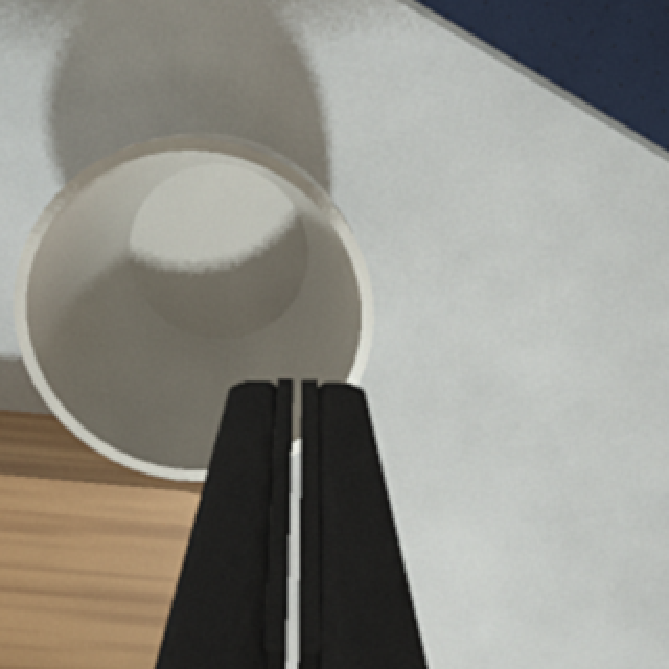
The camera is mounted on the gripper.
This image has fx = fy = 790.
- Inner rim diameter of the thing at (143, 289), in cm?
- 6 cm
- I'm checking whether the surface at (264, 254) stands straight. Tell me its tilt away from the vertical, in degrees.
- 90°
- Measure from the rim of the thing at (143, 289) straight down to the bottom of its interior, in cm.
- 5 cm
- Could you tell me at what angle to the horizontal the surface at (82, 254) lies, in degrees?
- 81°
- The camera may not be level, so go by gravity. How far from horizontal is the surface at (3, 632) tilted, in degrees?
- 0°
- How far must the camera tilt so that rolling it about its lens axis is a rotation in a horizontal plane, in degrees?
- 19°
